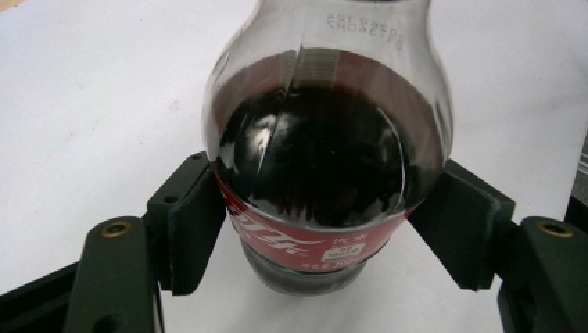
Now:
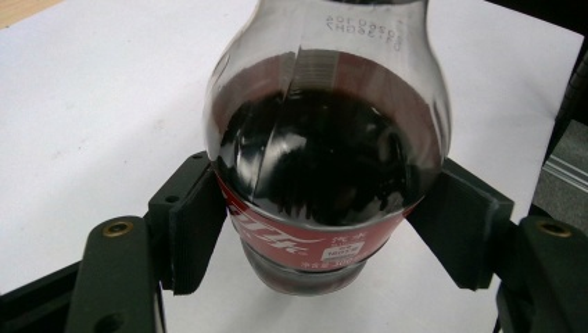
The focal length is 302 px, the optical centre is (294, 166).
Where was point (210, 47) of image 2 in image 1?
[225, 26]
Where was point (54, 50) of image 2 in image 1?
[64, 28]
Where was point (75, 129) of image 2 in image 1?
[88, 109]
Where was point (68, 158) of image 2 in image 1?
[82, 139]
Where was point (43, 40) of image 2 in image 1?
[53, 18]
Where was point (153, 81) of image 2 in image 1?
[167, 60]
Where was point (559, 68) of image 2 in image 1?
out of view
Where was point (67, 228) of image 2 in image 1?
[82, 211]
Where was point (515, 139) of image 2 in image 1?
[552, 122]
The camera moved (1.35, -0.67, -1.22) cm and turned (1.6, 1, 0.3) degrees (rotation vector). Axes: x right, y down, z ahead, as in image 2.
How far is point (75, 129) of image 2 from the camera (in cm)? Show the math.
Match in image 1: (88, 109)
Lens distortion: small
Corrected for the turn = (88, 109) rotated by (-1.6, -1, -0.3) degrees = (81, 118)
Shift in y = 118 - 129 = -11 px
Pixels from centre = 118 - 166 = -48 px
Depth = (focal length × move down - pixels from centre × move ahead) / shift = (302 × (-0.67) - (-48) × (-1.22)) / (-11) = (-202.34 - 58.56) / (-11) = -260.9 / (-11) = 23.7 cm
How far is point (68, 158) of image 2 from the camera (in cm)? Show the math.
Match in image 1: (82, 139)
Lens distortion: small
Corrected for the turn = (82, 139) rotated by (-1.6, -1, -0.3) degrees = (74, 148)
Shift in y = 148 - 158 = -10 px
Pixels from centre = 148 - 166 = -18 px
Depth = (focal length × move down - pixels from centre × move ahead) / shift = (302 × (-0.67) - (-18) × (-1.22)) / (-10) = (-202.34 - 21.96) / (-10) = -224.3 / (-10) = 22.4 cm
